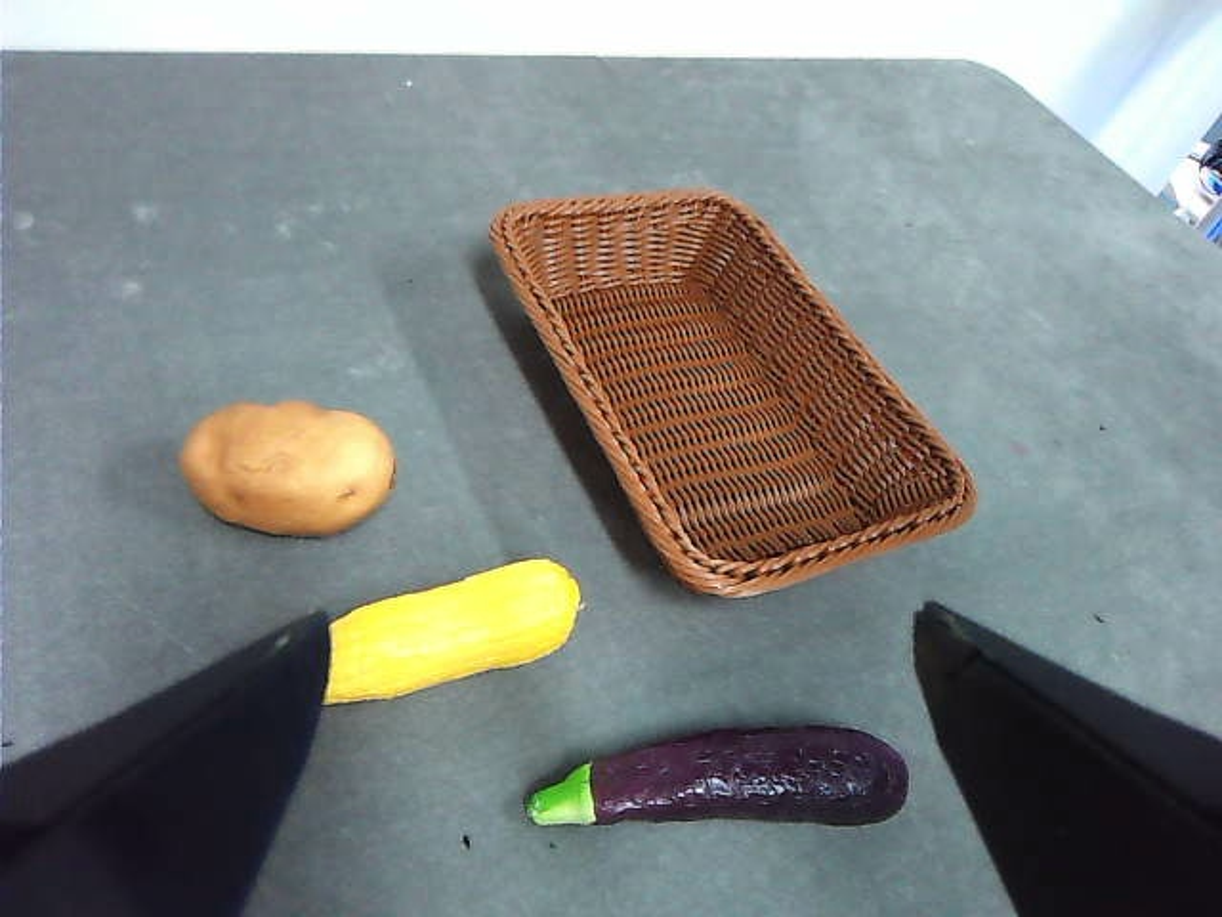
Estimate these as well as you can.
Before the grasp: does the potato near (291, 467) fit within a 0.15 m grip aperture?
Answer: Yes.
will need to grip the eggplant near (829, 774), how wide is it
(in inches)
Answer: Roughly 1.4 in.
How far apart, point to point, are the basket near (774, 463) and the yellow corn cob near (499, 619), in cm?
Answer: About 22.0 cm.
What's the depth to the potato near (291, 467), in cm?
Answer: I'd say 38.7 cm.
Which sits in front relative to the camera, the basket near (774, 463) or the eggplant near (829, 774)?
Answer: The eggplant, it seems.
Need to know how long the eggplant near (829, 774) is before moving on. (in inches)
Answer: around 6.0 in
